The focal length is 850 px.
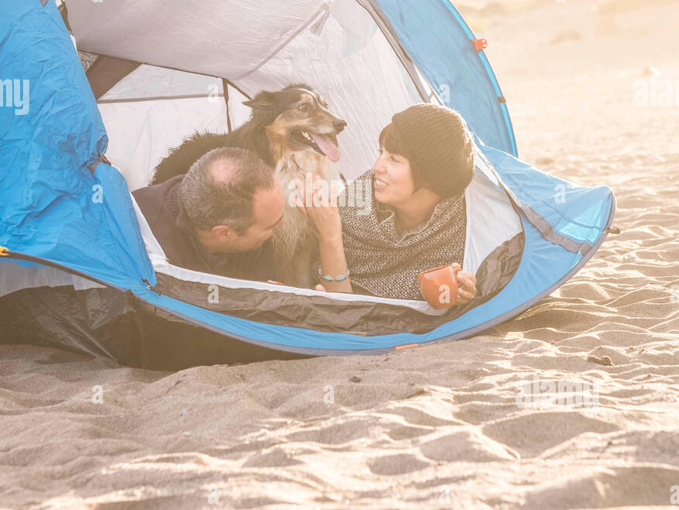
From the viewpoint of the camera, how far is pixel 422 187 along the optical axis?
3.98 meters

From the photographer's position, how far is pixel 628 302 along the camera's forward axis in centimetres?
420

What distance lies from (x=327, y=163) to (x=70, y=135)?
5.11ft

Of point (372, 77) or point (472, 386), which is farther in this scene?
point (372, 77)

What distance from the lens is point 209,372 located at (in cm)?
330

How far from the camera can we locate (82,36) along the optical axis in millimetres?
4635

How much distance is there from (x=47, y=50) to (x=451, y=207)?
6.52 feet

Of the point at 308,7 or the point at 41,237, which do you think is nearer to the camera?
the point at 41,237

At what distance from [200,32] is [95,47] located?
0.61 m

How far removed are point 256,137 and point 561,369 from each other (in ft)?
6.73

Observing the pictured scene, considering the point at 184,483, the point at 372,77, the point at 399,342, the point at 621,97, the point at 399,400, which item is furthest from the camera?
the point at 621,97

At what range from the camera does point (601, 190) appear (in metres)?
4.35

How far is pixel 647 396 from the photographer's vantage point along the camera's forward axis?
292 centimetres

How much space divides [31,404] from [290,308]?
1.07 meters

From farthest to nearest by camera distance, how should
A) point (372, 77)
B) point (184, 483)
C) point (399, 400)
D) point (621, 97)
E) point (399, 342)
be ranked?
point (621, 97)
point (372, 77)
point (399, 342)
point (399, 400)
point (184, 483)

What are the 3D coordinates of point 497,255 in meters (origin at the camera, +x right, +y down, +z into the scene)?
(0.75, 0.00, 4.03)

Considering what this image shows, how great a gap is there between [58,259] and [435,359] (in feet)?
4.96

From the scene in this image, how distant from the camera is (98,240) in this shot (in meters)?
3.30

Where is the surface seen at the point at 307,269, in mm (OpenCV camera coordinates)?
(-159, 71, 4155)

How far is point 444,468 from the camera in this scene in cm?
238

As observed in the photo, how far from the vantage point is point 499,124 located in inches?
183

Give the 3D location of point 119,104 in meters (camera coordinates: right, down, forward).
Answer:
(-1.35, -0.93, 5.18)
